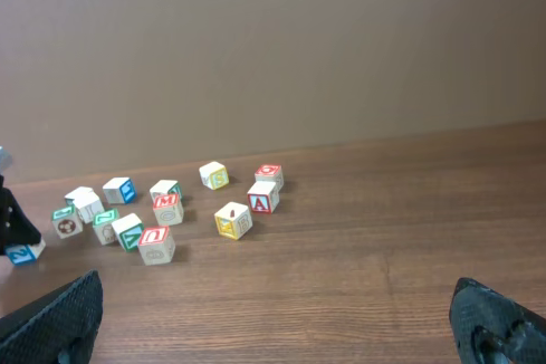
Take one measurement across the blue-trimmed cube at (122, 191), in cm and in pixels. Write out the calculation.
True span ~ 4.7 cm
Edges: (103, 191), (136, 191)
Span in the image = 136 - 103 = 33 px
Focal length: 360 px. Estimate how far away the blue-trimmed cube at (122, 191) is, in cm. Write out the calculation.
Depth = focal length * true span / span in the image = 360 * 4.7 / 33 = 51.3 cm
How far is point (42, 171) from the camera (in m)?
0.680
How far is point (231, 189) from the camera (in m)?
0.538
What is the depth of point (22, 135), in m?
0.648
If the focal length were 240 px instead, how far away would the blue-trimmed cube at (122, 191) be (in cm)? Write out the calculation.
Depth = focal length * true span / span in the image = 240 * 4.7 / 33 = 34.2 cm
